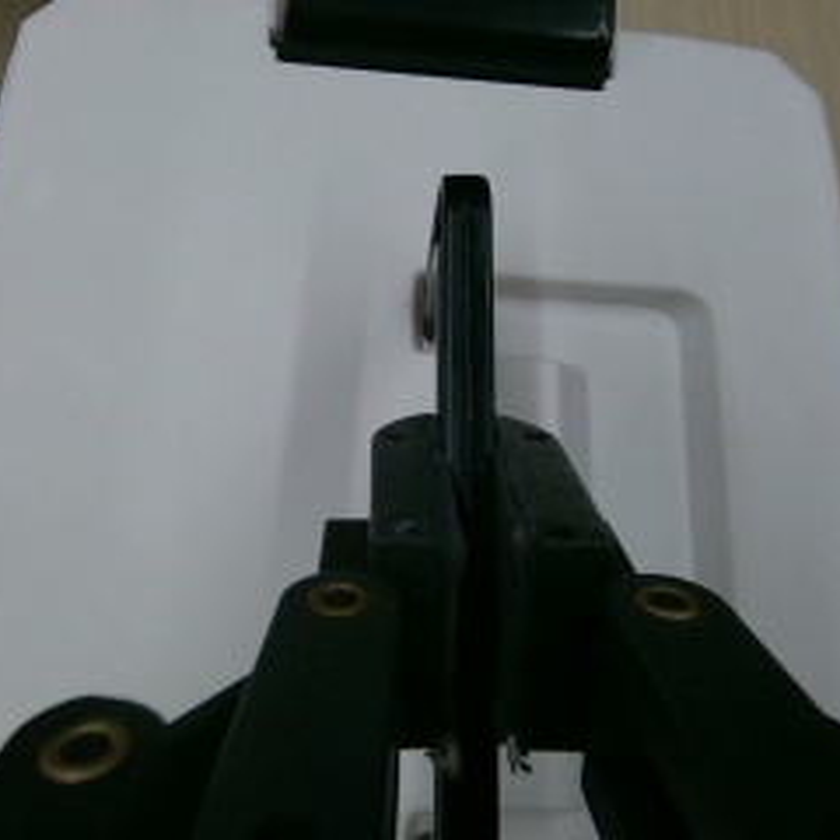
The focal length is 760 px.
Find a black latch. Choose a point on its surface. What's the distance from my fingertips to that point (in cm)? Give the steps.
Where the fingertips would meet: at (440, 478), depth ≈ 11.2 cm
Black latch: at (537, 43), depth ≈ 14.5 cm
Ahead = object depth − fingertip depth = 14.5 − 11.2 = 3.3 cm
Right of the fingertips ≈ 2.1 cm
Down from the fingertips ≈ -8.1 cm
Straight-line distance = √(ahead² + right² + down²) = √(3.3² + 2.1² + (-8.1)²) = 9.0 cm
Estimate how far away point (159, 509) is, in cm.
13.8
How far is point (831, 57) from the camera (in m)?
0.427
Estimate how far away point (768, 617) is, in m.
0.142
